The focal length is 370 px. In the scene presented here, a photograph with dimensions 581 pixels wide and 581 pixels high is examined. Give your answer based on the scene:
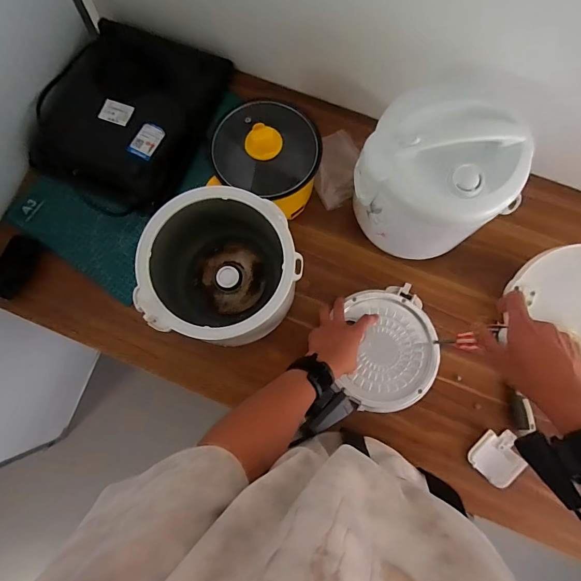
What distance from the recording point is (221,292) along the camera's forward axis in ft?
1.905

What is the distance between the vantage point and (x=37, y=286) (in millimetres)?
661

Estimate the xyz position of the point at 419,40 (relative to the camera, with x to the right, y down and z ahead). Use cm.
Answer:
(23.5, -45.6, 67.7)

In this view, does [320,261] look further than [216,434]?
Yes

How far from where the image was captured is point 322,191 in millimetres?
697

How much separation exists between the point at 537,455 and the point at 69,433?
1.541 metres

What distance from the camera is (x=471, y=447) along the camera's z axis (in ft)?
1.956

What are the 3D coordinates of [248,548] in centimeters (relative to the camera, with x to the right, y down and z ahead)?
(-2.9, 18.0, 26.0)

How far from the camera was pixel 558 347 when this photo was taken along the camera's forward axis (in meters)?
0.387

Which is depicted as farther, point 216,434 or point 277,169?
point 277,169

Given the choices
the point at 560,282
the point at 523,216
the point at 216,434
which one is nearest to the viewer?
the point at 216,434

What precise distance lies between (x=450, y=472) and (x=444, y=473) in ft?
0.033

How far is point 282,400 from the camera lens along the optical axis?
1.413ft

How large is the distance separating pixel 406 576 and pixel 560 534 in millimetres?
432

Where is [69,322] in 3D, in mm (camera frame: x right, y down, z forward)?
(-383, 55, 643)

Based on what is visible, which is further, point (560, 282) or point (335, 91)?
point (335, 91)

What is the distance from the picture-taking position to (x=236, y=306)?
0.574m

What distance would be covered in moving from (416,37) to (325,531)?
78.2cm

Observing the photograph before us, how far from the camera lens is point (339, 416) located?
18.80 inches

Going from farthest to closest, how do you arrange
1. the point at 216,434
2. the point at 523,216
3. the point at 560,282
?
the point at 523,216
the point at 560,282
the point at 216,434

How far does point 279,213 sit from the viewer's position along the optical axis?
1.646 feet

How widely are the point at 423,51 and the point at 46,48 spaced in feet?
2.226

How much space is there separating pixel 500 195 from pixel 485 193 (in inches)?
1.01
